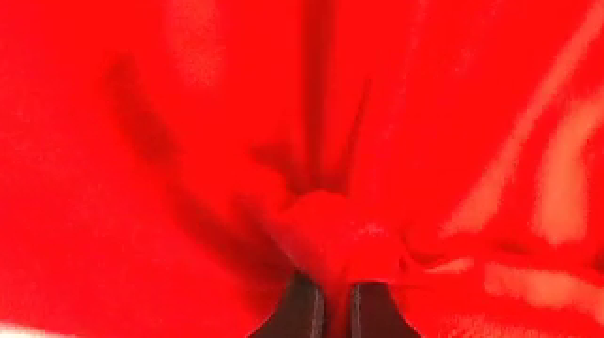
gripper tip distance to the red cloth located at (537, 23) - 6.2 centimetres
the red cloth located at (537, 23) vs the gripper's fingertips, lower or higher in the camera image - higher
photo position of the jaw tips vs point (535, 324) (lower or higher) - higher
